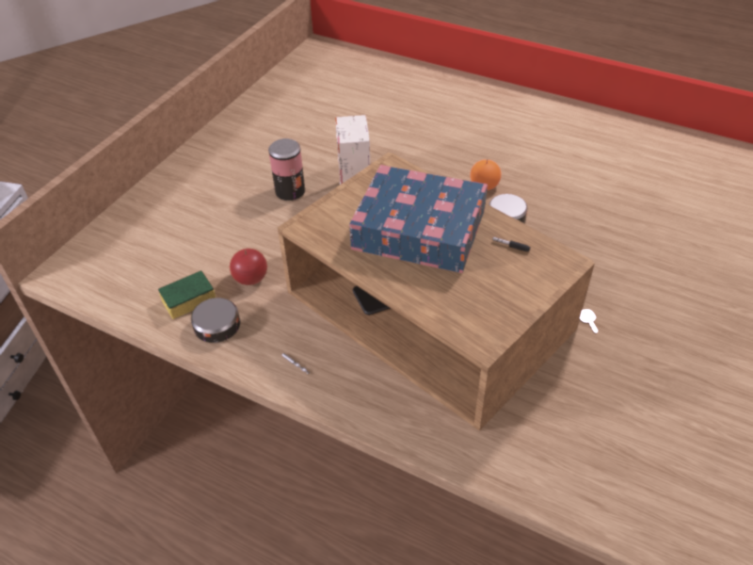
Question: Which is the far one, the can located at x=287, y=169 or the surface at x=400, y=478?
Answer: The surface at x=400, y=478

Question: With the surface at x=326, y=261 as zero, what's the depth of the surface at x=330, y=177? In metres, please.
Answer: 0.42 m

Question: Distance from camera: which is greater, the surface at x=346, y=526 or the box located at x=419, y=217?
Answer: The surface at x=346, y=526

